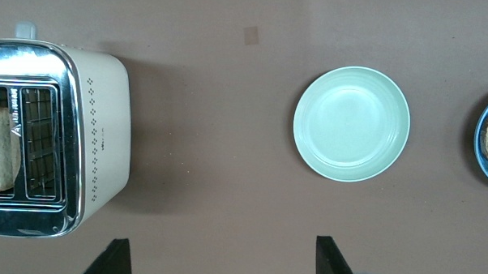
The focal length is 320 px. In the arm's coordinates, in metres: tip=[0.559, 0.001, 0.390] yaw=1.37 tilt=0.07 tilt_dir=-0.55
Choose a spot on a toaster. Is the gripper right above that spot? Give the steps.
Toaster: pixel (96, 130)
Where the gripper would land: (244, 127)
Offset right in the image: about -0.194 m
Offset up in the image: about 0.020 m
Image right, in the arm's axes = (cos(yaw), sin(yaw)) = (cos(1.37), sin(1.37)) = (0.199, 0.980)
Image up, in the arm's axes = (-sin(yaw), cos(yaw)) = (-0.980, 0.199)
Move = offset right * image right + offset up * image up = -0.194 * (0.199, 0.980) + 0.020 * (-0.980, 0.199) = (-0.058, -0.186) m
New position = tip + move = (0.559, 0.001) + (-0.058, -0.186) = (0.501, -0.185) m
Distance to move = sqrt((-0.058)^2 + (-0.186)^2) = 0.195 m
Lined up (within 0.02 m)? 0.195 >= 0.02, so no
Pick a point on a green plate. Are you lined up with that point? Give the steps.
Green plate: pixel (353, 122)
Where the gripper would land: (244, 127)
Offset right in the image: about 0.191 m
Offset up in the image: about 0.006 m
Image right, in the arm's axes = (cos(yaw), sin(yaw)) = (cos(1.37), sin(1.37)) = (0.199, 0.980)
Image up, in the arm's axes = (-sin(yaw), cos(yaw)) = (-0.980, 0.199)
Move = offset right * image right + offset up * image up = 0.191 * (0.199, 0.980) + 0.006 * (-0.980, 0.199) = (0.032, 0.188) m
New position = tip + move = (0.559, 0.001) + (0.032, 0.188) = (0.591, 0.189) m
Distance to move = sqrt(0.032^2 + 0.188^2) = 0.191 m
Lined up (within 0.02 m)? 0.191 >= 0.02, so no
